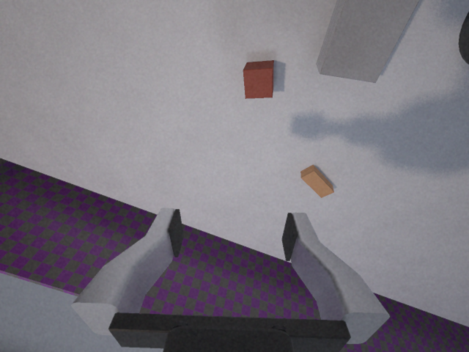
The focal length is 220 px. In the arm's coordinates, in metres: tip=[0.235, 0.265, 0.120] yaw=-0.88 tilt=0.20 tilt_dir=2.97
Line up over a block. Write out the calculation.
Block: pixel (363, 37)
Spot straight below the gripper: (259, 103)
Offset right in the picture ≈ 0.078 m
Offset up in the picture ≈ 0.077 m
Picture right, in the arm's axes = (cos(yaw), sin(yaw)) = (cos(-0.88), sin(-0.88)) = (0.637, -0.771)
Picture up, in the arm's axes = (-sin(yaw), cos(yaw)) = (0.771, 0.637)
Move = offset right × picture right + offset up × picture up = 0.078 × (0.637, -0.771) + 0.077 × (0.771, 0.637) = (0.109, -0.011) m
Goal = tip + move = (0.235, 0.265) + (0.109, -0.011) = (0.344, 0.254) m
Length of the move = √(0.109² + (-0.011)²) = 0.110 m
Lined up already (within 0.02 m)? 0.110 ≥ 0.02, so no
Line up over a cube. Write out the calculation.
Cube: pixel (259, 79)
Spot straight below the gripper: (259, 103)
Offset right in the picture ≈ -0.002 m
Offset up in the picture ≈ 0.037 m
Picture right, in the arm's axes = (cos(yaw), sin(yaw)) = (cos(-0.88), sin(-0.88)) = (0.637, -0.771)
Picture up, in the arm's axes = (-sin(yaw), cos(yaw)) = (0.771, 0.637)
Move = offset right × picture right + offset up × picture up = -0.002 × (0.637, -0.771) + 0.037 × (0.771, 0.637) = (0.027, 0.025) m
Goal = tip + move = (0.235, 0.265) + (0.027, 0.025) = (0.262, 0.290) m
Length of the move = √(0.027² + 0.025²) = 0.037 m
Lined up already (within 0.02 m)? 0.037 ≥ 0.02, so no
